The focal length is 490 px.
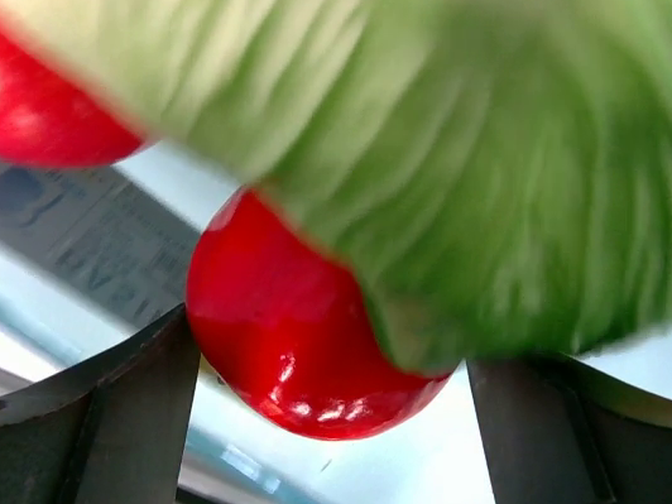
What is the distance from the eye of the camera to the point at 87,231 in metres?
0.143

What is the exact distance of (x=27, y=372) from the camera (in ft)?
0.998

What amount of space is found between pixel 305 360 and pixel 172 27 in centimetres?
7.0

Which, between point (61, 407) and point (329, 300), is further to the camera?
point (329, 300)

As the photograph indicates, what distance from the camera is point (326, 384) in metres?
0.109

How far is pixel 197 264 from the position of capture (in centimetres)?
12.1

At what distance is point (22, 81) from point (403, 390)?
100 mm

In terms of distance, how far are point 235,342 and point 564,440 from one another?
7.0cm

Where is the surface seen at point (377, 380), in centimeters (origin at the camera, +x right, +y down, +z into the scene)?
(0.9, 2.9, 11.1)

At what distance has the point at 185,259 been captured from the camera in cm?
16.0

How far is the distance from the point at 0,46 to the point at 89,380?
2.40 inches

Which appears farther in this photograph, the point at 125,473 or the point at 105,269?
the point at 105,269

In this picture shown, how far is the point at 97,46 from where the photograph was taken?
6.8 centimetres

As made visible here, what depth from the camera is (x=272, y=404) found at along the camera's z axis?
0.113 meters

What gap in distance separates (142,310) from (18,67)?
0.240ft

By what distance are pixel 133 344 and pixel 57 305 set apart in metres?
0.037

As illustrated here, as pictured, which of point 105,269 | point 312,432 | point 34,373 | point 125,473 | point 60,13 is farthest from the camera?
point 34,373

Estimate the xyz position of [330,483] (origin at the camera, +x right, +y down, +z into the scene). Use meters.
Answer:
(-0.004, 0.144, 0.305)

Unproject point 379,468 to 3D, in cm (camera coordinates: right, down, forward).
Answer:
(2.6, 12.7, 28.6)

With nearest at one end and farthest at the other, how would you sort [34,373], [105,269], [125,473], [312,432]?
[125,473], [312,432], [105,269], [34,373]

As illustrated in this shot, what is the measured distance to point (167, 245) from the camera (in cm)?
15.8

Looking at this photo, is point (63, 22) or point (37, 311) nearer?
point (63, 22)

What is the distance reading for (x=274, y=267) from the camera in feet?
0.351
